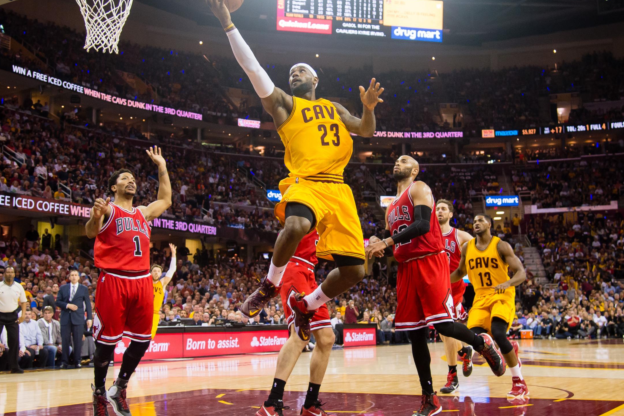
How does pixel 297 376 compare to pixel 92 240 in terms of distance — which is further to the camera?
pixel 92 240

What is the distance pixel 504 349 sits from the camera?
6.64m

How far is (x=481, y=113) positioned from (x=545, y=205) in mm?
8367

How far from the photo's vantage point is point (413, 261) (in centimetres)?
584

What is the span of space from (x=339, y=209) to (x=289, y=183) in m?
0.52

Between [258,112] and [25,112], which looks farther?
[258,112]

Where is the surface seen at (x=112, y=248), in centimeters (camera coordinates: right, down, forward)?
(-189, 38, 567)

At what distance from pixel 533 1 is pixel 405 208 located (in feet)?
121

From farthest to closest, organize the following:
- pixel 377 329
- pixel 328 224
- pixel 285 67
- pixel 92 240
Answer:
pixel 285 67
pixel 92 240
pixel 377 329
pixel 328 224

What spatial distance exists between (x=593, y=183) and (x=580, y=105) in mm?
6688

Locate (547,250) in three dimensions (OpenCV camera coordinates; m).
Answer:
(13.23, 2.40, 33.98)

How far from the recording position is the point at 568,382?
7974 mm

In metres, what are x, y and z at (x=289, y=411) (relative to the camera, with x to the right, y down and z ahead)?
(-0.21, 1.98, 5.84)

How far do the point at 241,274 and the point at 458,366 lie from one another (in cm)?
1713

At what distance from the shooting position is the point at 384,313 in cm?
2376

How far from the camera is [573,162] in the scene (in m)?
40.0

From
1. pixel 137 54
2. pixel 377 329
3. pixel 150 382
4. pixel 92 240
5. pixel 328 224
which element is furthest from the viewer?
pixel 137 54

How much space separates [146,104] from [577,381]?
2683 cm

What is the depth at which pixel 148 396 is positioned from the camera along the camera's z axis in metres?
7.34

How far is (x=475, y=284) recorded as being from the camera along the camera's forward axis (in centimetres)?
737

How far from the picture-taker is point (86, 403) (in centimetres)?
672

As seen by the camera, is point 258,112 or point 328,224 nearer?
point 328,224

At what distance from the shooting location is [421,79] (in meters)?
43.4
